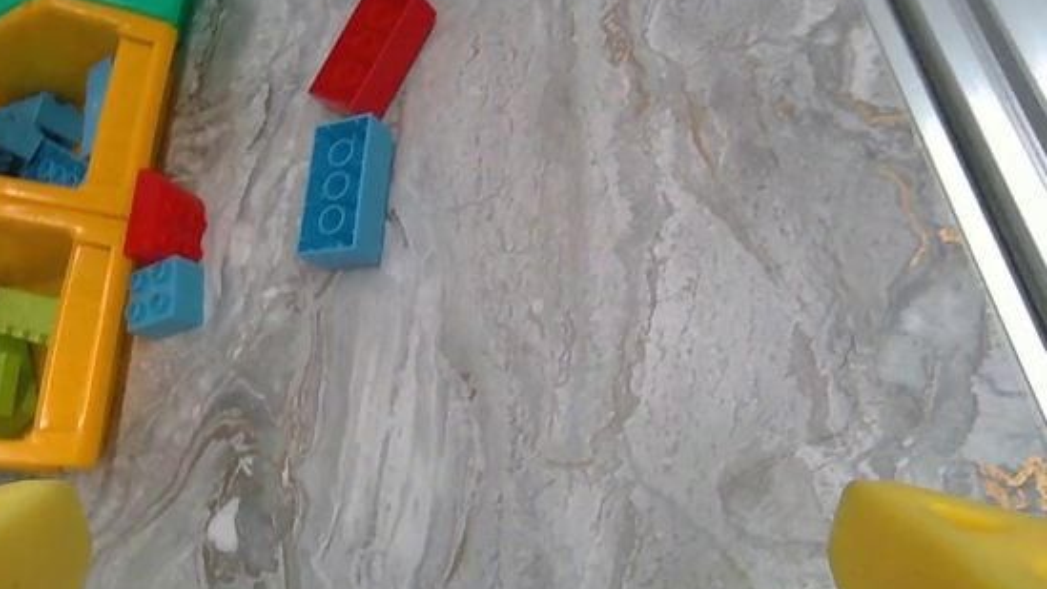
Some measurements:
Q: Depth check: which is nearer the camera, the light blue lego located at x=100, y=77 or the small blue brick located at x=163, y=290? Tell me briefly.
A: The small blue brick is closest.
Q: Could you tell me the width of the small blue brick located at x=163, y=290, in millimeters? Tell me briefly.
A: I'd estimate 36 millimetres.
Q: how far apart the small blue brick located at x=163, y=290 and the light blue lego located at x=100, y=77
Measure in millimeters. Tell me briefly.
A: About 148 millimetres apart.
